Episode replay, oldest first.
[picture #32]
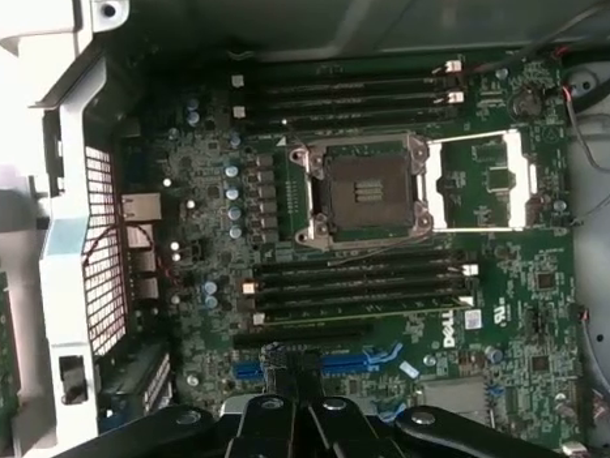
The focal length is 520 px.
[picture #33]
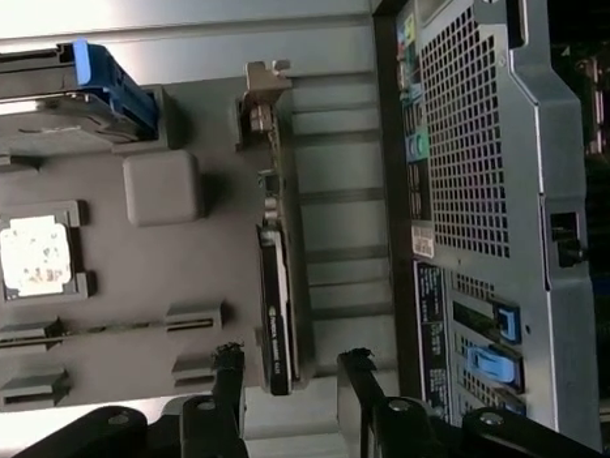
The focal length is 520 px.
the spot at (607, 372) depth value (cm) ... 36
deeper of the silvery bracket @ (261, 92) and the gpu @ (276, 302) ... gpu
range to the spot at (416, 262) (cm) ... 34
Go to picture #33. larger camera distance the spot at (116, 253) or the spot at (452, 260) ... spot at (116, 253)
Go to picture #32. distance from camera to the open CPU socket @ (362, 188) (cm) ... 35
